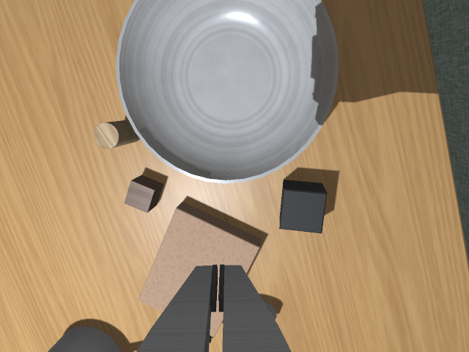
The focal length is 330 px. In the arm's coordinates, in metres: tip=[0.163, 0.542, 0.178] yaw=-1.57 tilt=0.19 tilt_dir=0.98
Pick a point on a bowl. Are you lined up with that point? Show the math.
Bowl: at (227, 82)
Spot straight below the gripper: (254, 178)
Error right in the image ≈ -0.025 m
Error up in the image ≈ 0.093 m
Image right, in the arm's axes = (cos(yaw), sin(yaw)) = (cos(-1.57), sin(-1.57)) = (0.001, -1.000)
Image up, in the arm's axes = (-sin(yaw), cos(yaw)) = (1.000, 0.001)
Move = error right · image right + error up · image up = -0.025 · (0.001, -1.000) + 0.093 · (1.000, 0.001) = (0.093, 0.025) m
New position = tip + move = (0.163, 0.542) + (0.093, 0.025) = (0.256, 0.567) m
Length of the move = √(0.093² + 0.025²) = 0.096 m
Lined up (within 0.02 m)? 0.096 ≥ 0.02, so no
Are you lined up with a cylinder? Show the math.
Cylinder: at (115, 134)
Spot straight below the gripper: (254, 178)
Error right in the image ≈ -0.118 m
Error up in the image ≈ 0.049 m
Image right, in the arm's axes = (cos(yaw), sin(yaw)) = (cos(-1.57), sin(-1.57)) = (0.001, -1.000)
Image up, in the arm's axes = (-sin(yaw), cos(yaw)) = (1.000, 0.001)
Move = error right · image right + error up · image up = -0.118 · (0.001, -1.000) + 0.049 · (1.000, 0.001) = (0.049, 0.118) m
New position = tip + move = (0.163, 0.542) + (0.049, 0.118) = (0.212, 0.660) m
Length of the move = √(0.049² + 0.118²) = 0.128 m
Lined up (within 0.02 m)? 0.128 ≥ 0.02, so no
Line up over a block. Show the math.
Block: at (303, 206)
Spot straight below the gripper: (254, 178)
Error right in the image ≈ 0.046 m
Error up in the image ≈ -0.016 m
Image right, in the arm's axes = (cos(yaw), sin(yaw)) = (cos(-1.57), sin(-1.57)) = (0.001, -1.000)
Image up, in the arm's axes = (-sin(yaw), cos(yaw)) = (1.000, 0.001)
Move = error right · image right + error up · image up = 0.046 · (0.001, -1.000) + (-0.016) · (1.000, 0.001) = (-0.016, -0.046) m
New position = tip + move = (0.163, 0.542) + (-0.016, -0.046) = (0.147, 0.496) m
Length of the move = √((-0.016)² + (-0.046)²) = 0.049 m
Lined up before the move (within 0.02 m)? 0.049 ≥ 0.02, so no
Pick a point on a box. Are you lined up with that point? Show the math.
Box: at (192, 249)
Spot straight below the gripper: (254, 178)
Error right in the image ≈ -0.062 m
Error up in the image ≈ -0.071 m
Image right, in the arm's axes = (cos(yaw), sin(yaw)) = (cos(-1.57), sin(-1.57)) = (0.001, -1.000)
Image up, in the arm's axes = (-sin(yaw), cos(yaw)) = (1.000, 0.001)
Move = error right · image right + error up · image up = -0.062 · (0.001, -1.000) + (-0.071) · (1.000, 0.001) = (-0.071, 0.062) m
New position = tip + move = (0.163, 0.542) + (-0.071, 0.062) = (0.092, 0.604) m
Length of the move = √((-0.071)² + 0.062²) = 0.094 m
Lined up (within 0.02 m)? 0.094 ≥ 0.02, so no
